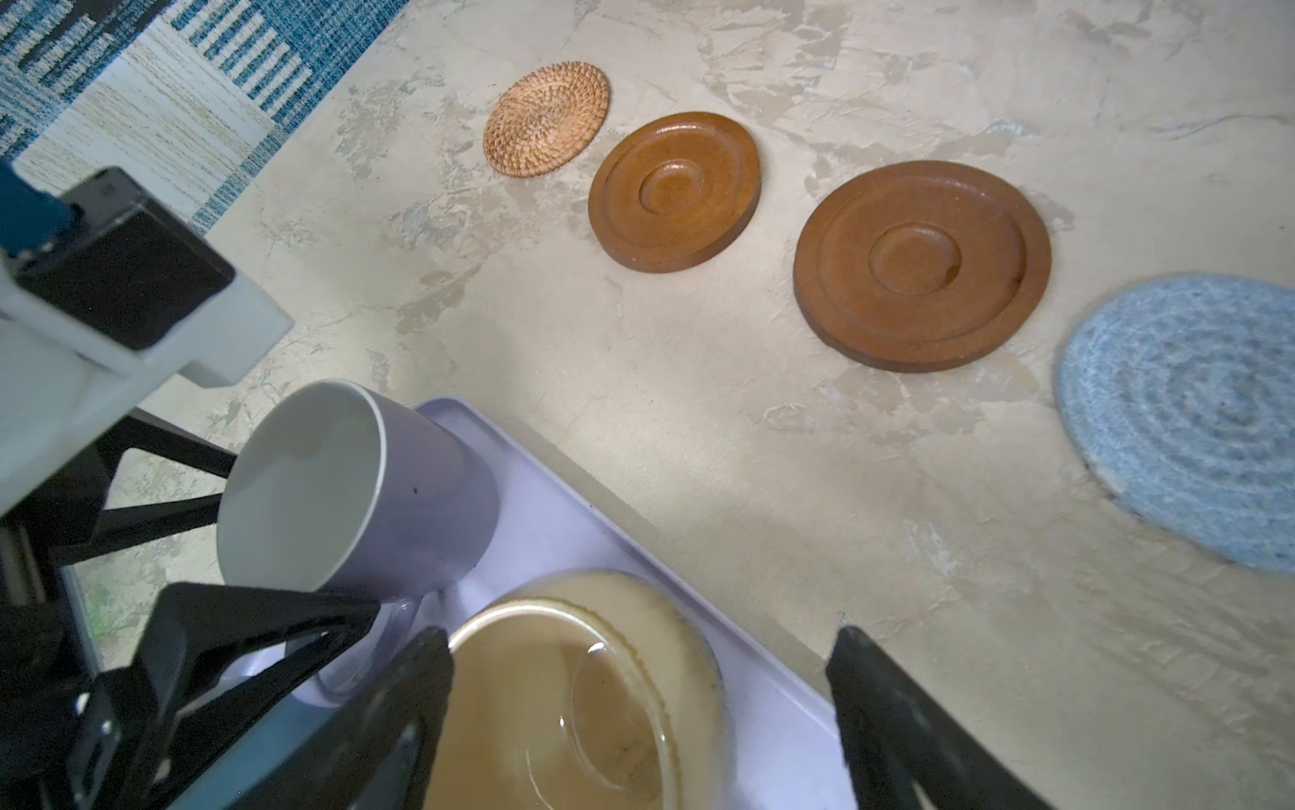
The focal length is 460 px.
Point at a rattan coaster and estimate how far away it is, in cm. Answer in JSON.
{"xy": [548, 119], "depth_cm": 35.1}
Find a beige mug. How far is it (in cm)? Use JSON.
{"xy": [581, 700], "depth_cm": 19.9}
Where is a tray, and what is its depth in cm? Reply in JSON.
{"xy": [534, 504], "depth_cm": 24.7}
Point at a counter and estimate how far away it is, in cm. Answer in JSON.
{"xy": [699, 457], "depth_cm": 23.2}
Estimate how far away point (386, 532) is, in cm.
17.9
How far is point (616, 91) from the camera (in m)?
0.346
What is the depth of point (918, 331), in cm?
21.2
